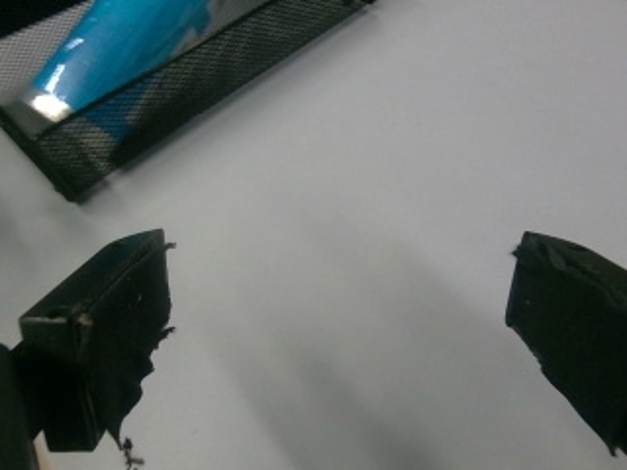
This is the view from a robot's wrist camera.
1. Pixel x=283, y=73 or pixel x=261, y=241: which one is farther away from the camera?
pixel x=283, y=73
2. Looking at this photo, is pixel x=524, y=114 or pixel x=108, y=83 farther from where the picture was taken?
pixel x=524, y=114
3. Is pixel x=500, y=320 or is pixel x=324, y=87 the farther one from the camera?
pixel x=324, y=87
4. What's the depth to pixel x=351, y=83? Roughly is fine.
0.33 m
